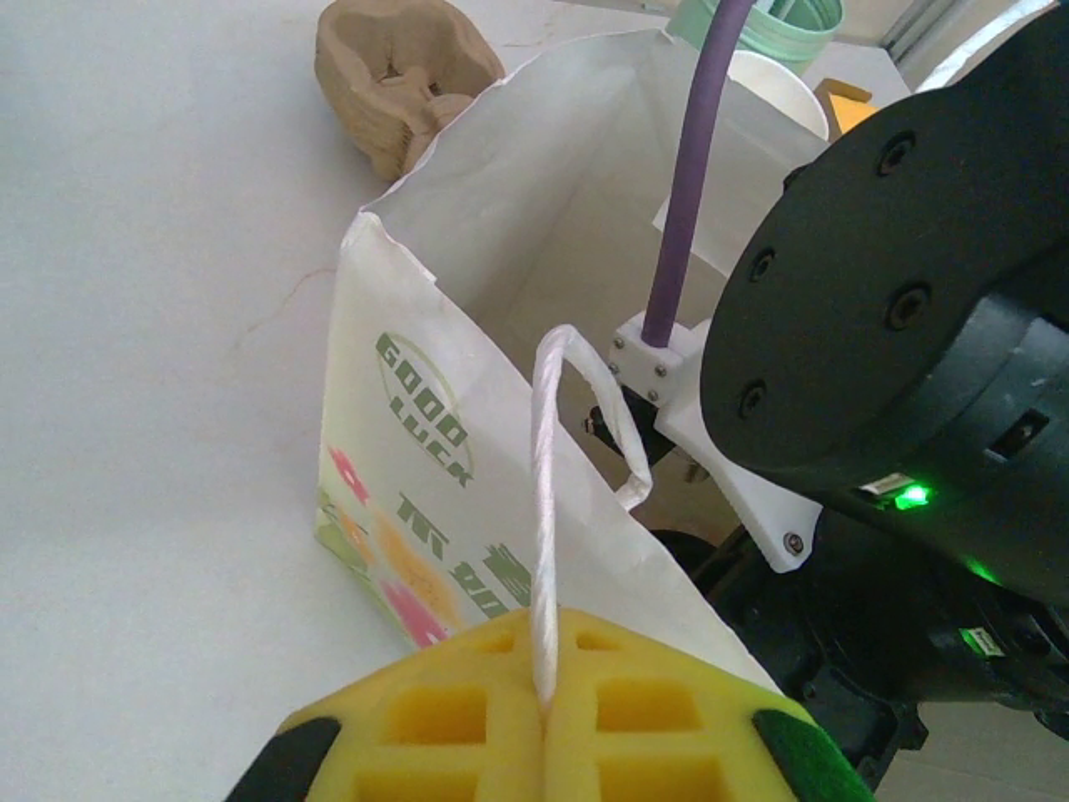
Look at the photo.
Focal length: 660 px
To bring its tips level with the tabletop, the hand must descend 0.265 m.
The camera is 0.359 m above the tabletop.
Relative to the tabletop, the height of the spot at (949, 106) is 0.320 m.
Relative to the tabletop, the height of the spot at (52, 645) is 0.000 m.
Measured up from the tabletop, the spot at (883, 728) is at 0.209 m.
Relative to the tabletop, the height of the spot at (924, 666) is 0.235 m.
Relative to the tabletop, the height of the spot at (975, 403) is 0.313 m.
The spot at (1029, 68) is 0.329 m above the tabletop.
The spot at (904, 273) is 0.311 m above the tabletop.
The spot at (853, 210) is 0.304 m above the tabletop.
